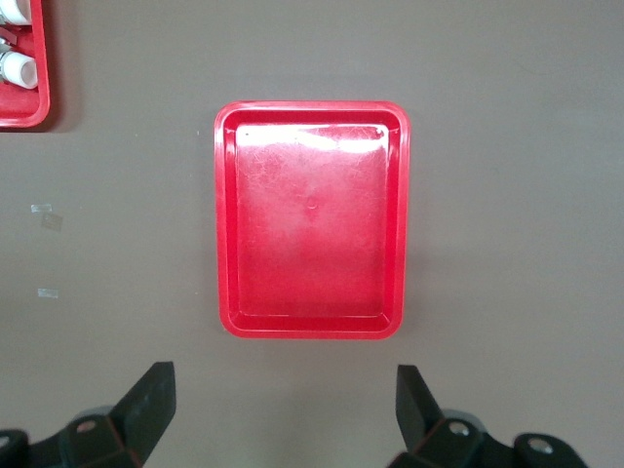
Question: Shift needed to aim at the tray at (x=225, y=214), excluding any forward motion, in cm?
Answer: Shift it 10.9 centimeters to the left and 4.7 centimeters up.

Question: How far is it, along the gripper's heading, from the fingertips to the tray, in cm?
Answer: 37.1 centimeters from the fingertips.

